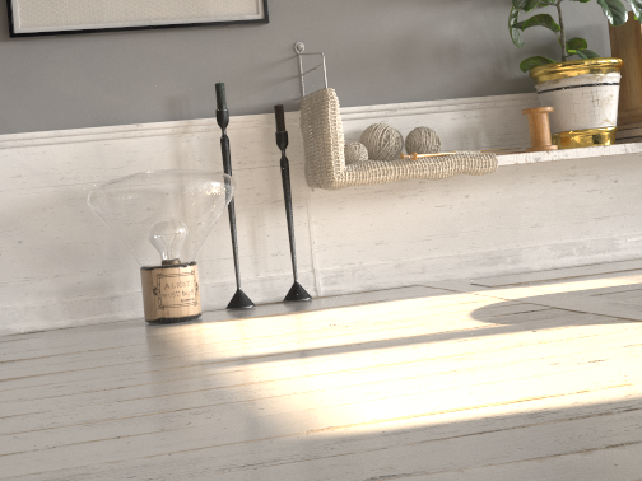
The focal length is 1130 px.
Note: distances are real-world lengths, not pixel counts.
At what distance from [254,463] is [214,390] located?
1.93 ft

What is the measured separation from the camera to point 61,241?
11.3 ft

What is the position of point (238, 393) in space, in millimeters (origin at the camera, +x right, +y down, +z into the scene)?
(-142, 263, 1962)

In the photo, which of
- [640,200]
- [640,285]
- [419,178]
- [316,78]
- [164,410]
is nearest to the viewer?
[164,410]

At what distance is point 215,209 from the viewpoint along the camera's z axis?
317 cm

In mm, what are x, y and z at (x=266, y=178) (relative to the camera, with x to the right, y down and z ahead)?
(-174, -198, 3595)

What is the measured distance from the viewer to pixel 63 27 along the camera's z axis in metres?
3.40

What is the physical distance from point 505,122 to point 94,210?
1.45m

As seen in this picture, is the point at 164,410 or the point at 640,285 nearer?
the point at 164,410

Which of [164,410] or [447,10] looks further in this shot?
[447,10]

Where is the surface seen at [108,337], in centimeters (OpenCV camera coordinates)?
(-56, 26, 300)

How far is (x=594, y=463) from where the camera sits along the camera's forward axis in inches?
50.9

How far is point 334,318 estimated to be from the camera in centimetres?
294

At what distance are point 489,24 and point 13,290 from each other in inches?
70.2

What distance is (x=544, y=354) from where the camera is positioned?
2074 millimetres

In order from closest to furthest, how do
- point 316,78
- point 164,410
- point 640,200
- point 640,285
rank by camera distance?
point 164,410
point 640,285
point 316,78
point 640,200

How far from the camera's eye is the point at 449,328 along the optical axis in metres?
2.54

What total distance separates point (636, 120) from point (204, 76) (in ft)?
4.70

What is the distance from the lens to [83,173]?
11.3 feet

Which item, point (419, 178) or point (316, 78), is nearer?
point (419, 178)

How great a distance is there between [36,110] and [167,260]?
2.20ft

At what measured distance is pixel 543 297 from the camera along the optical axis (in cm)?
298

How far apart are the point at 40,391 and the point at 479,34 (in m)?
2.16
